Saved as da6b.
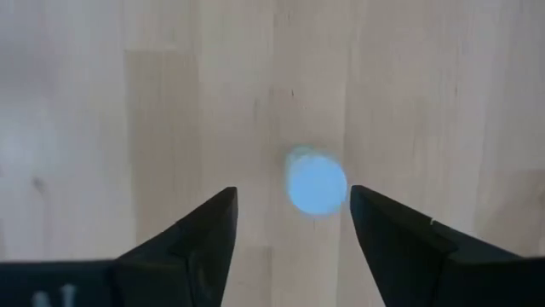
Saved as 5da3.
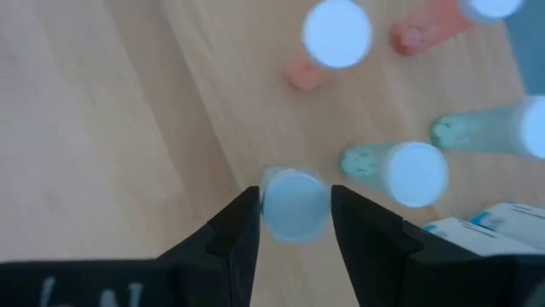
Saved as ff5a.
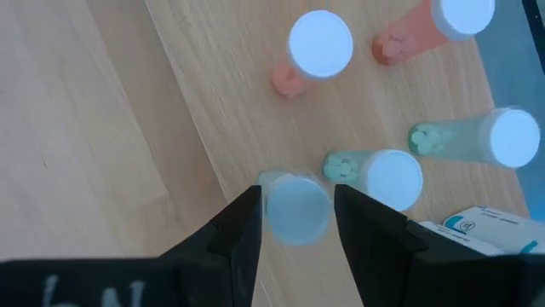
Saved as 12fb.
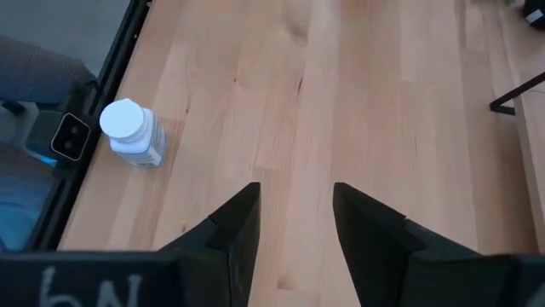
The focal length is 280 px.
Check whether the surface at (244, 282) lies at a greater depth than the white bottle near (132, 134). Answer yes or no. no
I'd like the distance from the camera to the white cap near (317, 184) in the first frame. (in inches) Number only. 5.0
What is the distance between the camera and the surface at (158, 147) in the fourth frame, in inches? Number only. 12.1
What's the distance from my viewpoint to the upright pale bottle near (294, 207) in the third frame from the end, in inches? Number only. 4.1
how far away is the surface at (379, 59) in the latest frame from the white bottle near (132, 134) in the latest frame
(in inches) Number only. 13.7
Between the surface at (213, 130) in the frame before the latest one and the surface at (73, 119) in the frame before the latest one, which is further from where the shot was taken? surface at (73, 119) in the frame before the latest one
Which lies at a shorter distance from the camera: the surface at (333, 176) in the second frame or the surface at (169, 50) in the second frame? surface at (333, 176) in the second frame
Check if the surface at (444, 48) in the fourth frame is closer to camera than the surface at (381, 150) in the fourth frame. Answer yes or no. no
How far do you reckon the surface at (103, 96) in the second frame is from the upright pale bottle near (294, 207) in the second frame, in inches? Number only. 6.9
